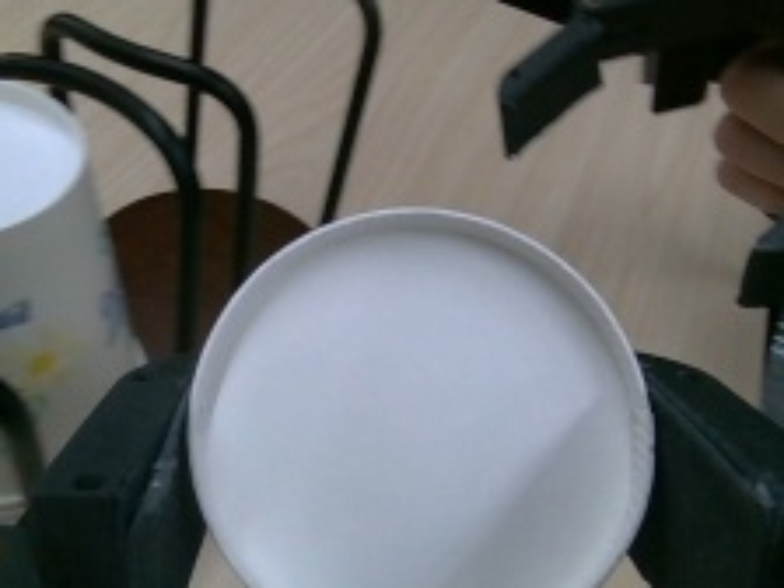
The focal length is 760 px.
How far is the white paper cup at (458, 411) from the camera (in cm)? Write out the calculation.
Physical size ≈ 5.0 cm
Edges: (224, 553), (611, 320)
Size in the image = √((611 - 224)² + (553 - 320)²) = 452 px
Depth = focal length × physical size / size in the image = 760 × 5.0 / 452 = 8.4 cm
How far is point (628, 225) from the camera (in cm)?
39.2
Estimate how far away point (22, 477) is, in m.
0.152
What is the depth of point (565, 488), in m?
0.082
